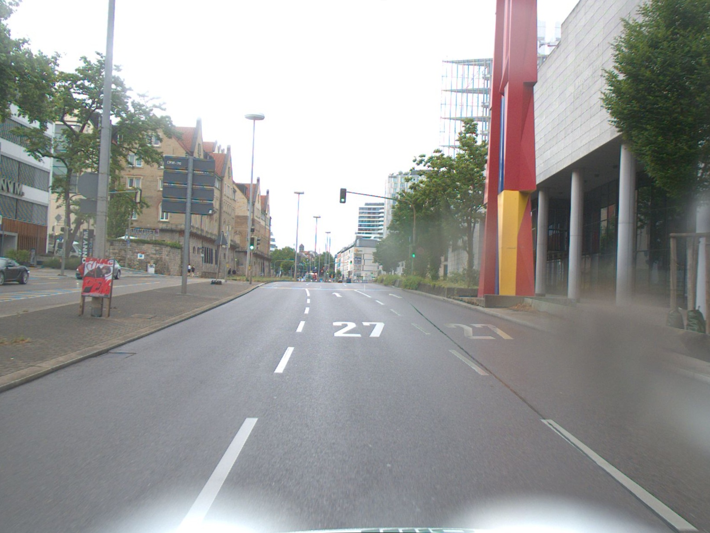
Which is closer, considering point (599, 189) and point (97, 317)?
point (97, 317)

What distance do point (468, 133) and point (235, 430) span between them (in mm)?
39145

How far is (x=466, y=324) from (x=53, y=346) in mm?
10719

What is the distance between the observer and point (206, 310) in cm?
2176

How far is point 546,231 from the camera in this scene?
46.0m

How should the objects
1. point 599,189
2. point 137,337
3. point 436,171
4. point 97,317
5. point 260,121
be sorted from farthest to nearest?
point 260,121, point 599,189, point 436,171, point 97,317, point 137,337

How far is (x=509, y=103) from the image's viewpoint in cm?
2729

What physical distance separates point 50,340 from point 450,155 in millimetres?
34001

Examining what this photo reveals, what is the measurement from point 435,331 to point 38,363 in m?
9.33

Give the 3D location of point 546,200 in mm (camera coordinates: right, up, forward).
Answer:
(12461, 4109, 46098)

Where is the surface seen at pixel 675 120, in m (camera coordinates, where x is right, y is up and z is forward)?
(6.33, 2.74, 13.91)

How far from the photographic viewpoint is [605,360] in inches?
470

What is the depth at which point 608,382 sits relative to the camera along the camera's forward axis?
9674mm

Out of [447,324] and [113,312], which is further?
[447,324]

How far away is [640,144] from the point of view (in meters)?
14.7

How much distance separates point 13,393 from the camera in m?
8.41

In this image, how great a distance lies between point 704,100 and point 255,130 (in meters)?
43.3

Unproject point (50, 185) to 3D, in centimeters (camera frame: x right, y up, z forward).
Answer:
(-3095, 783, 7406)

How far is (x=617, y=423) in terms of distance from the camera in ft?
23.5

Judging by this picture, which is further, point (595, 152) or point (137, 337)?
point (595, 152)

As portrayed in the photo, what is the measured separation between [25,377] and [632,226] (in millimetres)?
27478

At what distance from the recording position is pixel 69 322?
599 inches

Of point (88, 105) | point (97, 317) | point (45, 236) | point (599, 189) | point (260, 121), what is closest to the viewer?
point (97, 317)
